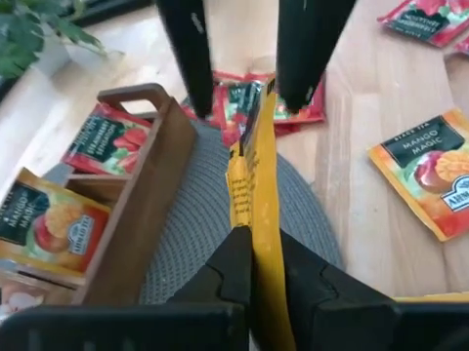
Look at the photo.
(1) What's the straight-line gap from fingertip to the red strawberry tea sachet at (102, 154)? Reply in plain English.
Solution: Approximately 8 inches.
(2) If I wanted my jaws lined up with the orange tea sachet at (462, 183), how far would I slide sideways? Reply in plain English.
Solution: Roughly 5 inches right.
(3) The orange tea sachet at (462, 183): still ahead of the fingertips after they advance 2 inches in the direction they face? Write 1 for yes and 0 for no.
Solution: 1
